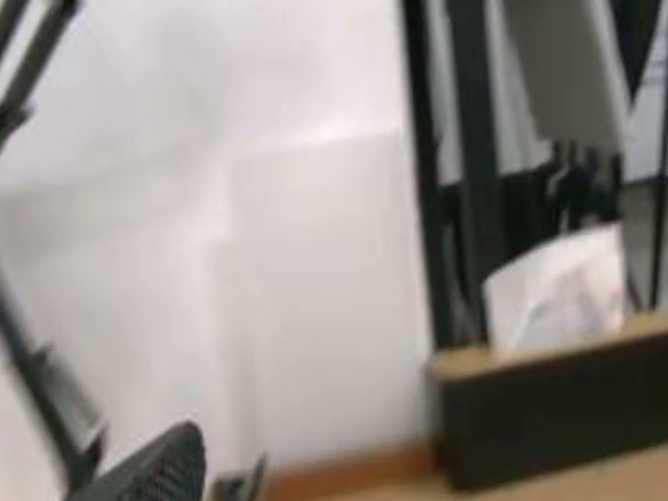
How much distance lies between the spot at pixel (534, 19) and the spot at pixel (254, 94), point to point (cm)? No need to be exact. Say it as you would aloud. eighty-eight centimetres
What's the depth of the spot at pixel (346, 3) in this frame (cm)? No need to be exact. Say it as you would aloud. seventy centimetres
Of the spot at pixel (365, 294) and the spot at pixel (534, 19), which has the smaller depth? the spot at pixel (365, 294)
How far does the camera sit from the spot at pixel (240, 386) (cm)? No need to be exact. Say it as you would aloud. seventy-two centimetres
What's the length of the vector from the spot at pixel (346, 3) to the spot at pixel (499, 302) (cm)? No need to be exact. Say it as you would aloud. twenty-four centimetres
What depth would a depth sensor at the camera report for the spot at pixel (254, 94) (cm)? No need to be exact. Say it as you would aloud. seventy centimetres
